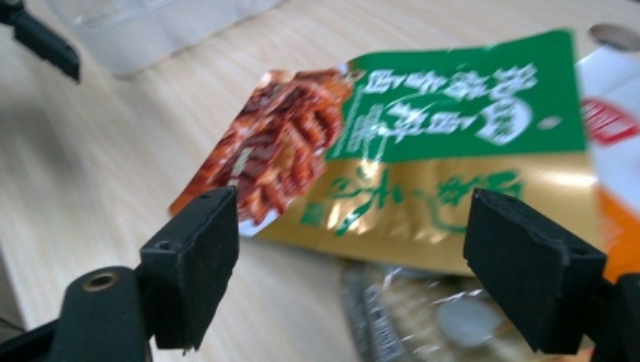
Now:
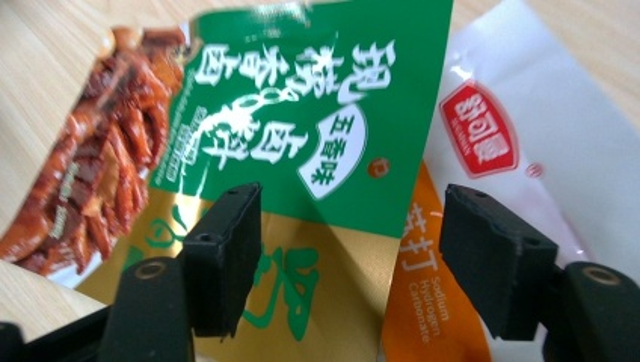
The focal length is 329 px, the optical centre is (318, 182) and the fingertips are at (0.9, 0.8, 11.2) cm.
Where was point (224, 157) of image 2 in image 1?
[400, 134]
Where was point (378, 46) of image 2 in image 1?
[519, 66]
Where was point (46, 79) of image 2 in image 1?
[214, 98]
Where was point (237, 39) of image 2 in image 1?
[399, 67]
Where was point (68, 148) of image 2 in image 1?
[232, 143]
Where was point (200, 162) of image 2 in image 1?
[376, 139]
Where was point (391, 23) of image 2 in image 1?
[527, 53]
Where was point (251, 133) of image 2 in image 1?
[422, 119]
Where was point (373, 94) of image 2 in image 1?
[523, 91]
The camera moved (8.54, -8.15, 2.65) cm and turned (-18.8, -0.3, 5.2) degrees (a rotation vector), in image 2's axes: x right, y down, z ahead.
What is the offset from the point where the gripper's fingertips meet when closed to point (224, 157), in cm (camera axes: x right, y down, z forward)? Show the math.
In image 1: (400, 134)
Lens distortion: small
With the camera's turn undone = (400, 134) rotated by (18.8, 0.3, -5.2) degrees = (401, 5)
Parallax in x = 401 - 224 = 177 px
Pixels from centre = 401 - 318 = 83 px
Depth = (focal length * move right - pixels from centre * move ahead) / parallax = (329 * 8.54 - 83 * 2.65) / 177 = (2809.66 - 219.95) / 177 = 2589.71 / 177 = 14.6 cm
Right of the camera = (x - centre x) * depth / focal length = (224 - 318) * 14.6 / 329 = -4.2 cm
Down from the camera = (y - centre y) * depth / focal length = (157 - 182) * 14.6 / 329 = -1.1 cm
Offset = (right, down, depth) - fingertips = (-4.2, -1.1, 14.6) - (0.9, 0.8, 11.2) = (-5.1, -1.9, 3.4) cm
Between the fingers? no
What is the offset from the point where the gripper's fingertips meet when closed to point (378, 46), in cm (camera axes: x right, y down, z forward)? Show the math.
In image 1: (519, 66)
Lens distortion: small
With the camera's turn undone = (519, 66) rotated by (18.8, 0.3, -5.2) degrees = (545, -102)
Parallax in x = 545 - 378 = 167 px
Pixels from centre = 545 - 318 = 227 px
Depth = (focal length * move right - pixels from centre * move ahead) / parallax = (329 * 8.54 - 227 * 2.65) / 167 = (2809.66 - 601.55) / 167 = 2208.11 / 167 = 13.2 cm
Right of the camera = (x - centre x) * depth / focal length = (378 - 318) * 13.2 / 329 = 2.4 cm
Down from the camera = (y - centre y) * depth / focal length = (46 - 182) * 13.2 / 329 = -5.5 cm
Offset = (right, down, depth) - fingertips = (2.4, -5.5, 13.2) - (0.9, 0.8, 11.2) = (1.5, -6.3, 2.0) cm
Between the fingers? no
